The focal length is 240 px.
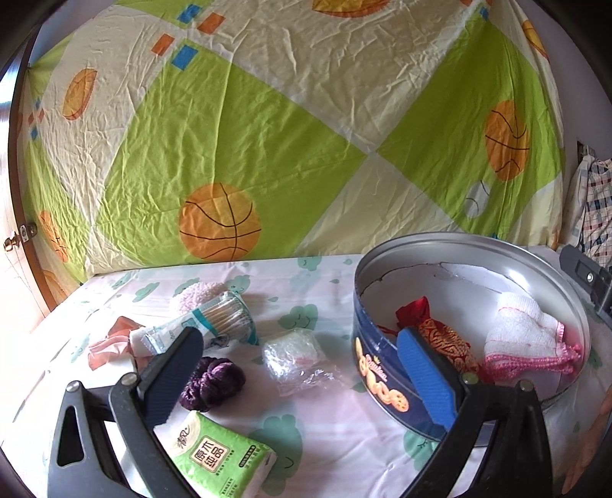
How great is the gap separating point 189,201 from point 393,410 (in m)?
0.38

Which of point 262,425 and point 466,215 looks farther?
point 466,215

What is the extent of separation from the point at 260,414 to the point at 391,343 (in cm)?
11.9

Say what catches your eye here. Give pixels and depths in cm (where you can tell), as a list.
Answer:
- green tissue pack [214,456]
- bed [329,414]: 15.4 cm
- round blue cookie tin [383,379]: 14.3 cm
- crumpled pink cloth [111,341]: 18.8 cm
- fluffy pink puff [197,293]: 27.0 cm
- purple scrunchie [212,383]: 15.8 cm

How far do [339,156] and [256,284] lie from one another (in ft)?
0.74

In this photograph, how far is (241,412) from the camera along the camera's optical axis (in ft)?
0.53

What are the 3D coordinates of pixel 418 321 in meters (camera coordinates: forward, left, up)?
(0.186, -0.107, -0.053)

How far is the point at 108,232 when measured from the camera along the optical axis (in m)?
0.37

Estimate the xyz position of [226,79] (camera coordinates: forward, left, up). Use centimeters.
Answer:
(24.6, 10.4, 26.0)

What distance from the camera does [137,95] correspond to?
0.810 feet

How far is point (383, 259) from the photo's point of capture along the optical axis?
0.925 feet

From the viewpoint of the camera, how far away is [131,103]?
25.2cm

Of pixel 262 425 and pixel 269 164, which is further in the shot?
pixel 269 164

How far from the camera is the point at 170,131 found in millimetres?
283

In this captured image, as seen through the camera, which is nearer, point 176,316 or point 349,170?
point 176,316

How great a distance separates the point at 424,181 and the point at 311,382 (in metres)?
0.34

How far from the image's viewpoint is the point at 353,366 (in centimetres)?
19.6

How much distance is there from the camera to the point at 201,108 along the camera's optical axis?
269mm
